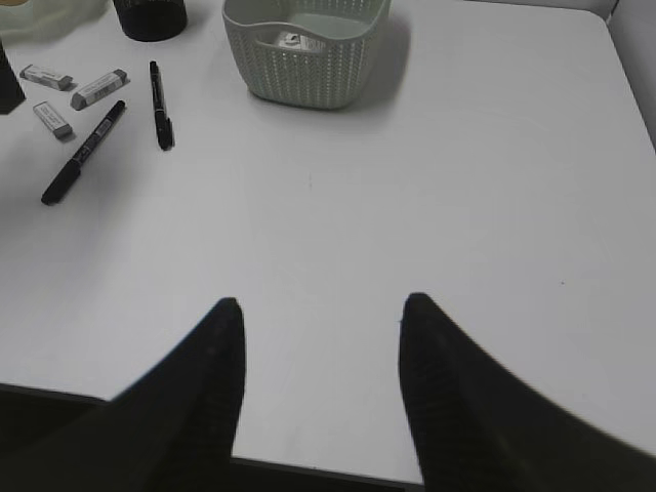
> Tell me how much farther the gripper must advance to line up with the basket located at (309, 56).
approximately 38.3 centimetres
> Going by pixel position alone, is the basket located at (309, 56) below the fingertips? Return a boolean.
false
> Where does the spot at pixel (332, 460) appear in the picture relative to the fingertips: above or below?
below
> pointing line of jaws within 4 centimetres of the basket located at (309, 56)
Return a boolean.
true
